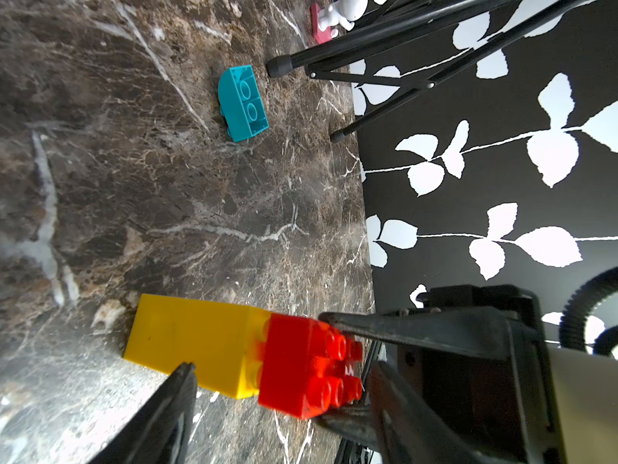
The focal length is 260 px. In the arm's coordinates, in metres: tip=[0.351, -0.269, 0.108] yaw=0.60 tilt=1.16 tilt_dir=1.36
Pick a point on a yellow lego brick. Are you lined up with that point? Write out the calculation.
Yellow lego brick: at (209, 334)
Where the gripper would land if lowered vertically: (279, 372)
Offset right in the picture ≈ -0.005 m
Offset up in the picture ≈ 0.011 m
Picture right, in the arm's axes = (cos(yaw), sin(yaw)) = (cos(0.60), sin(0.60)) = (0.825, 0.565)
Picture up, in the arm's axes = (-sin(yaw), cos(yaw)) = (-0.565, 0.825)
Move = offset right × picture right + offset up × picture up = -0.005 × (0.825, 0.565) + 0.011 × (-0.565, 0.825) = (-0.010, 0.006) m
Goal = tip + move = (0.351, -0.269) + (-0.010, 0.006) = (0.341, -0.263) m
Distance to move = √((-0.010)² + 0.006²) = 0.012 m
Lined up (within 0.02 m)? 0.012 < 0.02, so yes
